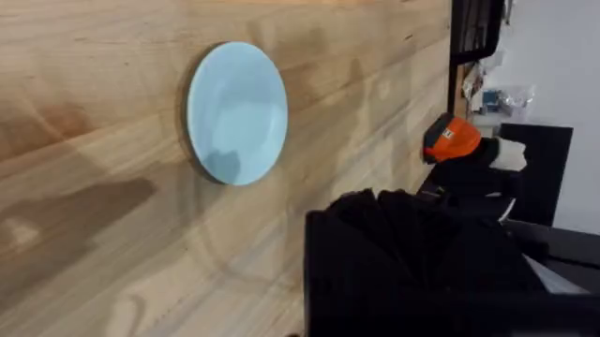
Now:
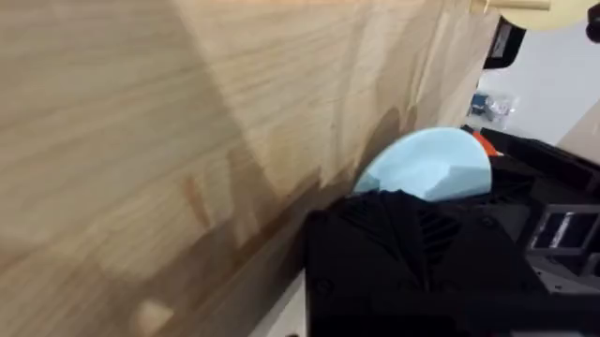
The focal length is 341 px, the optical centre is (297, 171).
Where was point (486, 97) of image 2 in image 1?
[498, 93]
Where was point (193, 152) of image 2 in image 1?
out of view
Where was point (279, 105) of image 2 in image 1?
[32, 38]
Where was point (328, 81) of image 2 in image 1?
[96, 30]
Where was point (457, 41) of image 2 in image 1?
[344, 22]
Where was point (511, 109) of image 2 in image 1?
[528, 100]
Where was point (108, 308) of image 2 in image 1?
out of view
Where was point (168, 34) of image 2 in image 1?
out of view
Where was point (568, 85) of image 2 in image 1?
[582, 64]
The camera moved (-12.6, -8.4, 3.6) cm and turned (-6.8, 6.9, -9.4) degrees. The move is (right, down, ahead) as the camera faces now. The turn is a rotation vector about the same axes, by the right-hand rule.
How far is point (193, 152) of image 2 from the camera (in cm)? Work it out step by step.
Match in image 1: out of view, so can't triangulate
Depth ≈ 7.7 cm
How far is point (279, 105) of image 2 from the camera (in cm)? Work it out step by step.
Match in image 1: (32, 38)
Lens distortion: small
Without the rotation = (32, 38) rotated by (6.8, -6.9, 9.4) degrees = (-28, -84)
Parallax in x = -28 - 279 = -307 px
Pixels from centre = -28 - 297 = -325 px
Depth = (focal length * move right - pixels from centre * move ahead) / parallax = (341 * (-12.6) - (-325) * 3.6) / (-307) = (-4296.6 - (-1170)) / (-307) = -3126.6 / (-307) = 10.2 cm
